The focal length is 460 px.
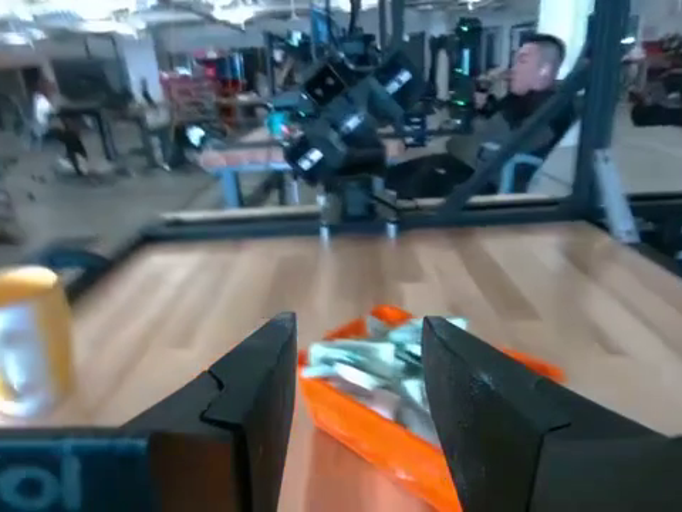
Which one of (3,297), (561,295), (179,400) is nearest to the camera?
(179,400)

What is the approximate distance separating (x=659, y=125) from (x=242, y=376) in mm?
1076

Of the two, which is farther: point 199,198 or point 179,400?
point 199,198

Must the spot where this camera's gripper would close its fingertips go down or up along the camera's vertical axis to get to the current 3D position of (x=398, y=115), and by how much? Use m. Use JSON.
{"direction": "up", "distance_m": 0.187}

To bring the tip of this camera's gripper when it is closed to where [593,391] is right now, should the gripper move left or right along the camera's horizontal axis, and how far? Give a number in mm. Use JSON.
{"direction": "right", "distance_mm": 188}

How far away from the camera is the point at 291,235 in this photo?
0.758 meters

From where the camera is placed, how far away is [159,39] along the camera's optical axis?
391.7 centimetres

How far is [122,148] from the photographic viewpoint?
4.173 meters

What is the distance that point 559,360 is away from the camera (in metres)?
0.396

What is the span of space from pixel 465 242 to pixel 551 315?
0.218 metres

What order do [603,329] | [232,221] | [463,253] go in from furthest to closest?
[232,221] → [463,253] → [603,329]

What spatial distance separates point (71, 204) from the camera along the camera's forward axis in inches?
145.54

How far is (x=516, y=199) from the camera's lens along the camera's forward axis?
786 millimetres

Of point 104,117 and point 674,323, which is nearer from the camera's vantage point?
point 674,323

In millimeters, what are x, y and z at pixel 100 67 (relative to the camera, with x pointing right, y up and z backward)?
(-2100, 1641, -3919)

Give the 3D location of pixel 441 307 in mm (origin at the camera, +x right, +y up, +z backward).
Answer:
(107, -56, -498)

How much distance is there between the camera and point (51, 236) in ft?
10.000

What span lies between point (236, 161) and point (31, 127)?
3.201 m

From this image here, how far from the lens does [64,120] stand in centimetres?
398.5

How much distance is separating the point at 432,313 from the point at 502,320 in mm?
69

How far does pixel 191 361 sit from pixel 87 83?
4.383 metres

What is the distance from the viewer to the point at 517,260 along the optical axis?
0.593m

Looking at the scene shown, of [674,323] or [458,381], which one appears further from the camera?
[674,323]

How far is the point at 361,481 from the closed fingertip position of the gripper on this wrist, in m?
0.224

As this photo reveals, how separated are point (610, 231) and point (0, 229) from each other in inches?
149.89

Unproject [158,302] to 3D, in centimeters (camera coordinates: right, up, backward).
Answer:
(-22.7, -5.7, -56.1)

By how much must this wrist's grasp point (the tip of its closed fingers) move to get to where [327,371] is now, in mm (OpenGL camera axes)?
(-16, -60, -207)
